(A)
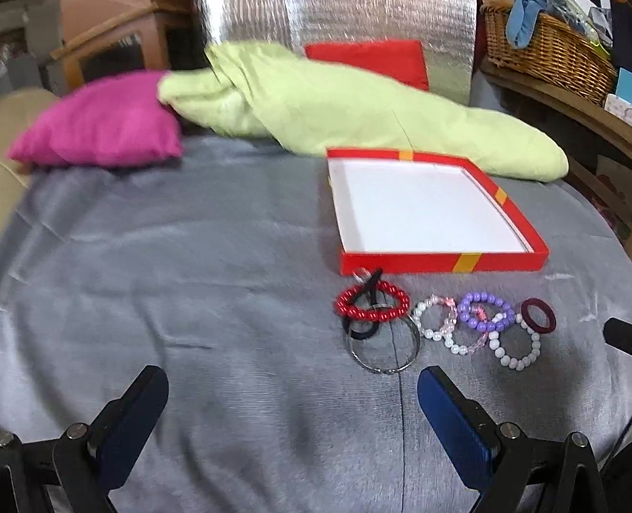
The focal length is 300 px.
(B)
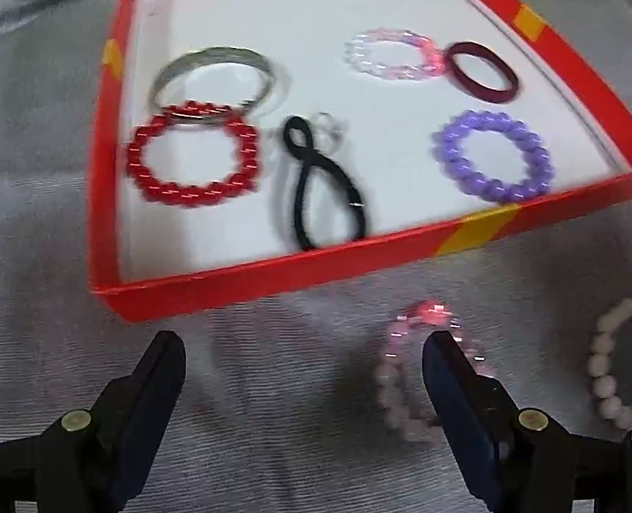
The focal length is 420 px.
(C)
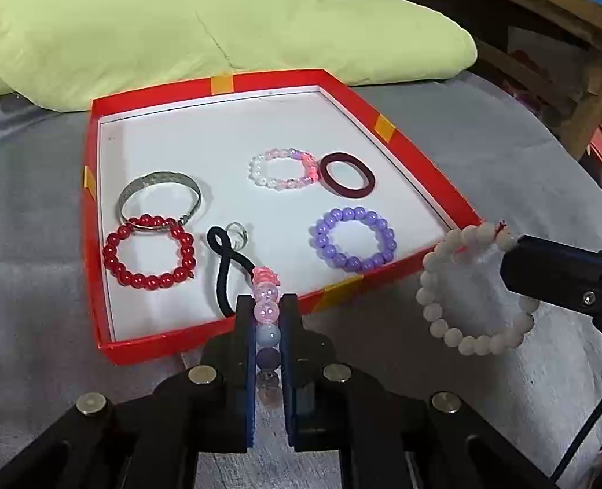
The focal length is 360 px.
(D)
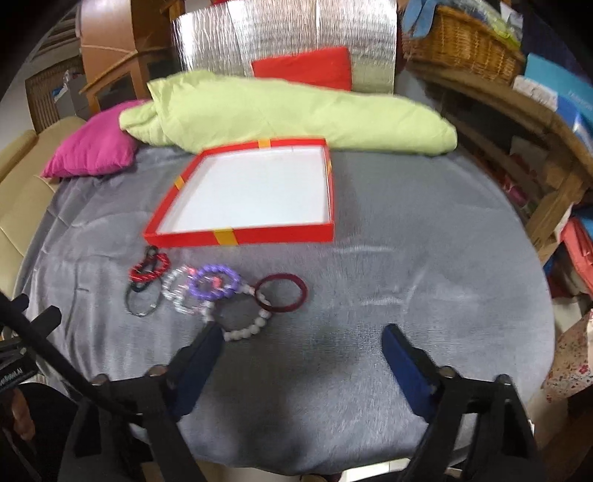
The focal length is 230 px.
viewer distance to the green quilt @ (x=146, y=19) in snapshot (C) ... 29.8cm
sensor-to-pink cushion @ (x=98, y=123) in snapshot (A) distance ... 41.5cm
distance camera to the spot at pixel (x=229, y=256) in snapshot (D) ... 27.2cm
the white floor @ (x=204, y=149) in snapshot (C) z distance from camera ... 30.0cm
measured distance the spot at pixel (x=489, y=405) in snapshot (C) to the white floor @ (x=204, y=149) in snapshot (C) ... 30.2cm
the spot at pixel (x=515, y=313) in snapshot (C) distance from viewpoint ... 23.4cm
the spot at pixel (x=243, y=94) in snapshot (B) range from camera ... 20.0cm
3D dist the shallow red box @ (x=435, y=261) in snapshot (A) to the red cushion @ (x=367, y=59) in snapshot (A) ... 88.0cm
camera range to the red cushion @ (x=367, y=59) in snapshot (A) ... 83.4cm
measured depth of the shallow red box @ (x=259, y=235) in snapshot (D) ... 26.7cm
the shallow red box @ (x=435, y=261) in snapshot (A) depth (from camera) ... 28.6cm
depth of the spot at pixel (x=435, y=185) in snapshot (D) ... 35.9cm
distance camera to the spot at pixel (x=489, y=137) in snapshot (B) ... 19.0cm
